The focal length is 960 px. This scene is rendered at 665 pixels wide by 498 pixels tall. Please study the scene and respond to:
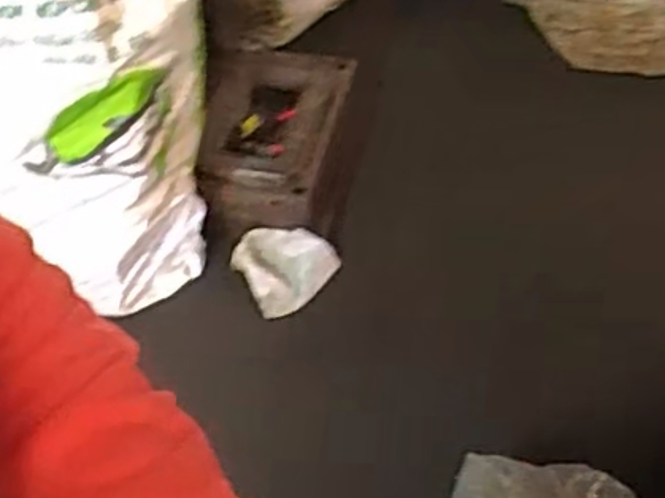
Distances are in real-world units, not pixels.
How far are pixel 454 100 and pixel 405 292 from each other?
501mm

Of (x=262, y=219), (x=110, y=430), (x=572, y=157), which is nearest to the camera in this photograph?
(x=110, y=430)

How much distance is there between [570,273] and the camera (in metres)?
2.10

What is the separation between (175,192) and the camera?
1524 mm

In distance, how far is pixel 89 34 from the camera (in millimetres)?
1219

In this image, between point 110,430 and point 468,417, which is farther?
point 468,417

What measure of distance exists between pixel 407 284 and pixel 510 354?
0.34 metres

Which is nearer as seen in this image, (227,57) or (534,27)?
(227,57)

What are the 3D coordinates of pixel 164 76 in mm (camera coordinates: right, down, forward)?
(-236, -242, 1346)

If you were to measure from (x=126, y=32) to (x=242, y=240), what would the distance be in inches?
20.26

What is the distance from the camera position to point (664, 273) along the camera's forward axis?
1989 mm

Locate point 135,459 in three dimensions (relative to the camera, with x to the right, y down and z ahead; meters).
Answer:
(-0.058, 0.062, 0.278)

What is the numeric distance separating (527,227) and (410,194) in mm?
309

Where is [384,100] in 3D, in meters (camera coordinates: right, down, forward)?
(0.131, -0.375, 2.452)

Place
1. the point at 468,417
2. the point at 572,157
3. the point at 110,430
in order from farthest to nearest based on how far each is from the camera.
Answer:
the point at 572,157 → the point at 468,417 → the point at 110,430

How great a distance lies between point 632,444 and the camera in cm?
180.1

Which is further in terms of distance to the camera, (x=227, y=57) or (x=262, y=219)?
(x=227, y=57)

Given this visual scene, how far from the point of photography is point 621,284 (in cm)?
203.6

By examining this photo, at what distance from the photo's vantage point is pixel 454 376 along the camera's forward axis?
2080mm

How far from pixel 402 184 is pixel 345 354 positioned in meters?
0.46

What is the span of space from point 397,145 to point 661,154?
62.3 cm

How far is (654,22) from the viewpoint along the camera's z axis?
2253 millimetres

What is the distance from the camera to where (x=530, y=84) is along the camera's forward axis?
7.650 ft
